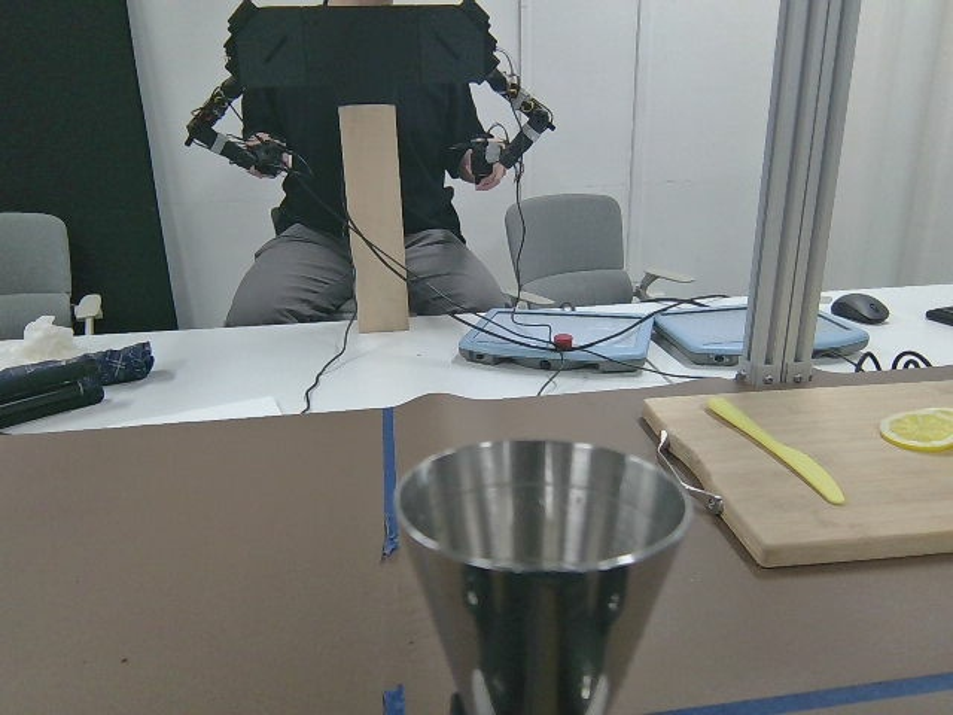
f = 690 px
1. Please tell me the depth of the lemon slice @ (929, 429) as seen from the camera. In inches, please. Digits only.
21.7
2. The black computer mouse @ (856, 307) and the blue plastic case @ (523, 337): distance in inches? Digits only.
25.4
